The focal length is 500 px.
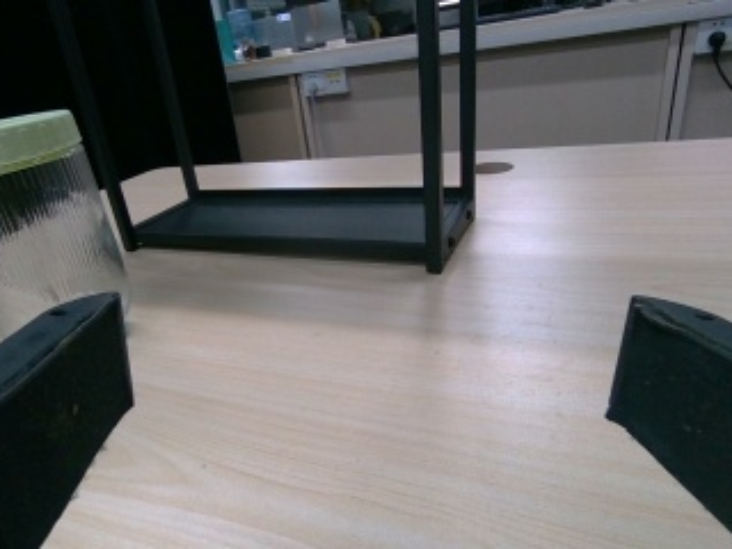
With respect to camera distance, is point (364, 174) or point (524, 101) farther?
point (524, 101)

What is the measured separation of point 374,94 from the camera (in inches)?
67.86

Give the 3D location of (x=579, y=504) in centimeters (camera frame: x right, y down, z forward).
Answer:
(7.0, 7.6, 17.0)

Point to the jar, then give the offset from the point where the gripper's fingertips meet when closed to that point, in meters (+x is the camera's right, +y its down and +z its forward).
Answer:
(17,216), offset (-0.172, -0.036, 0.118)

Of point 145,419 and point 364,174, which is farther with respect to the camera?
point 364,174

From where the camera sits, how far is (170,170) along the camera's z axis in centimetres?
77.8

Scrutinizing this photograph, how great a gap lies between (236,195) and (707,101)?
146.7cm

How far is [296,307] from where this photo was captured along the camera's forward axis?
314mm

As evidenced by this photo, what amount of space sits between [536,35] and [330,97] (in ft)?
2.270

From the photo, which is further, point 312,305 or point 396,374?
point 312,305

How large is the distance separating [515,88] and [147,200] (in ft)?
4.239

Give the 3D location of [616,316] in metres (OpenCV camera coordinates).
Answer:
(0.128, 0.022, 0.267)

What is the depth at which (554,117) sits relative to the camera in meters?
1.570

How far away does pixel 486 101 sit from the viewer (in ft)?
5.298

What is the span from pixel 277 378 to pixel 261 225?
219 mm

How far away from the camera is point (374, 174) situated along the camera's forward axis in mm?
582

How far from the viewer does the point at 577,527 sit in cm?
16.3

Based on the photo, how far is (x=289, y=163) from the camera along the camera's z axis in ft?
2.306
